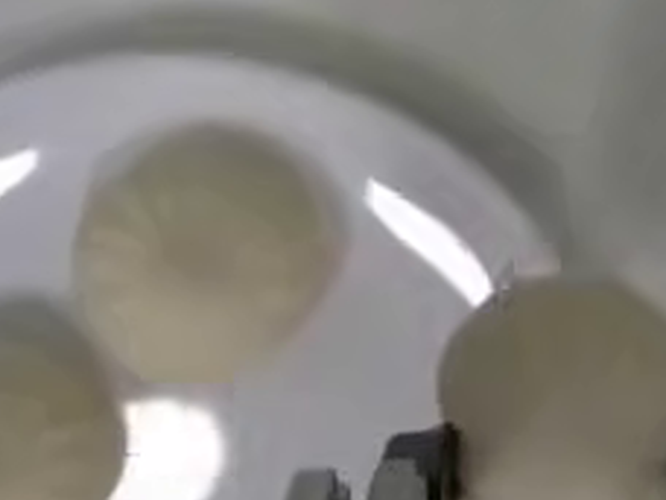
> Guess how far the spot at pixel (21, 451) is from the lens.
0.405 m or so.
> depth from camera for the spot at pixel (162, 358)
Roughly 0.405 m from the viewpoint.
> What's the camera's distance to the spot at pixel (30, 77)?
0.412 m.
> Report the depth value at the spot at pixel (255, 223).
0.406 m.
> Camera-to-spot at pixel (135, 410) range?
That's 0.406 m.
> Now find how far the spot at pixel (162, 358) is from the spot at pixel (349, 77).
That's roughly 0.138 m.
